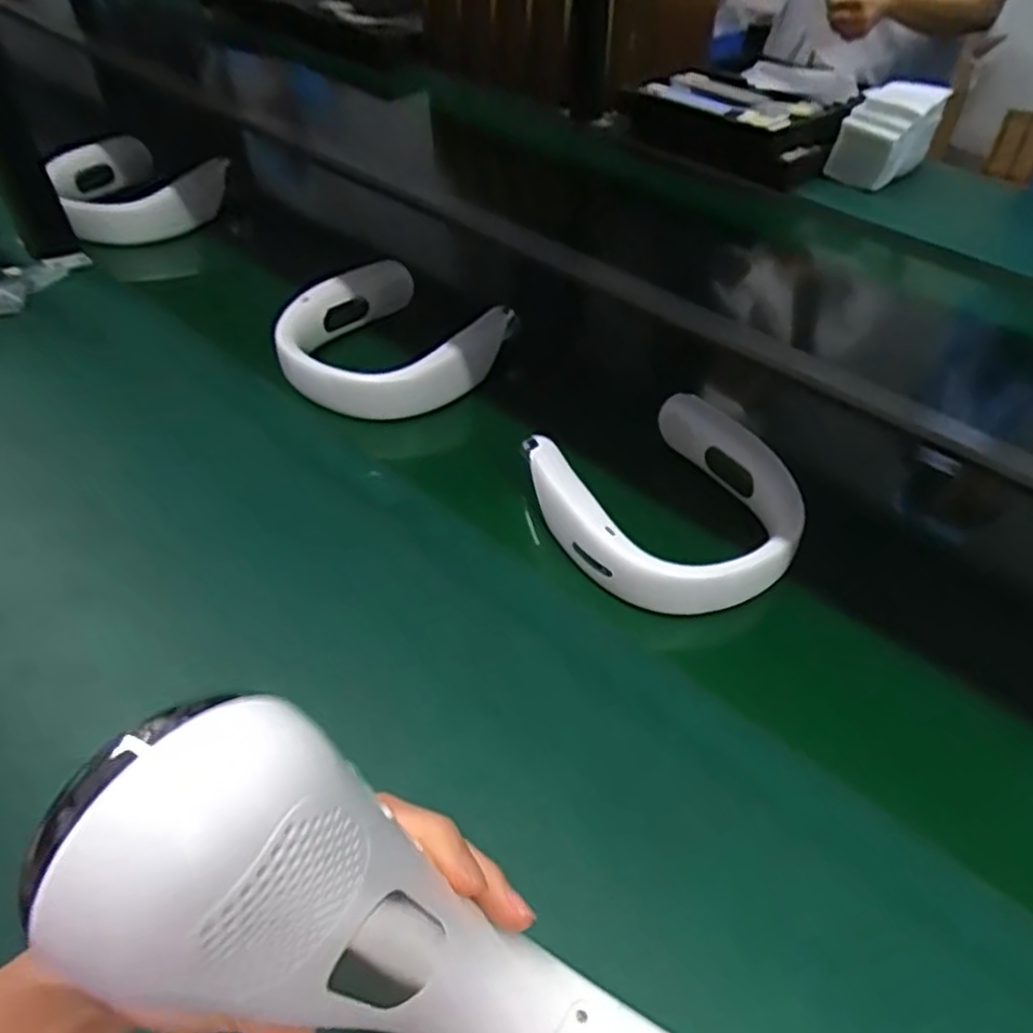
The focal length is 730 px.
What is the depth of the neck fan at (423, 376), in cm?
68.3
